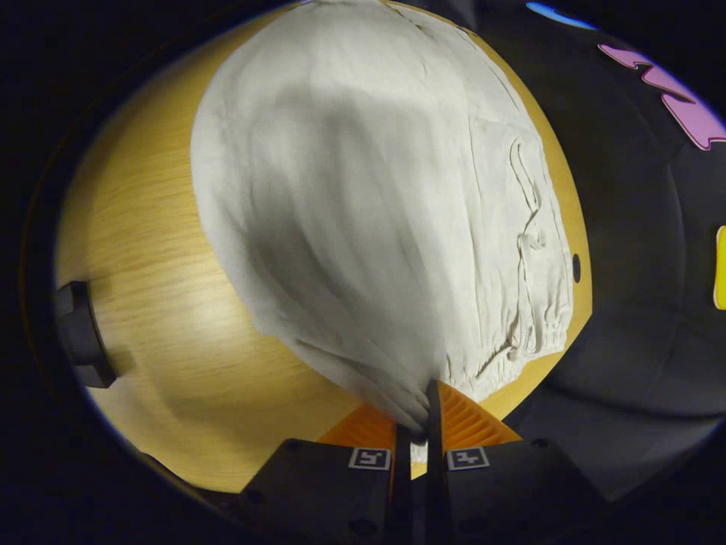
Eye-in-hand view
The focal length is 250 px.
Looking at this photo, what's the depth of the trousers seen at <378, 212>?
Roughly 5.1 inches.

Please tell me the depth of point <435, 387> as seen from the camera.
The camera is 4.8 inches from point <435, 387>.

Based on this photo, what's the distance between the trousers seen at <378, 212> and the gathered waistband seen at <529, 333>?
About 7.2 inches.

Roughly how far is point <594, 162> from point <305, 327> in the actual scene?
It comes to 23.0 inches.

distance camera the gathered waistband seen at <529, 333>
It's 7.0 inches away.

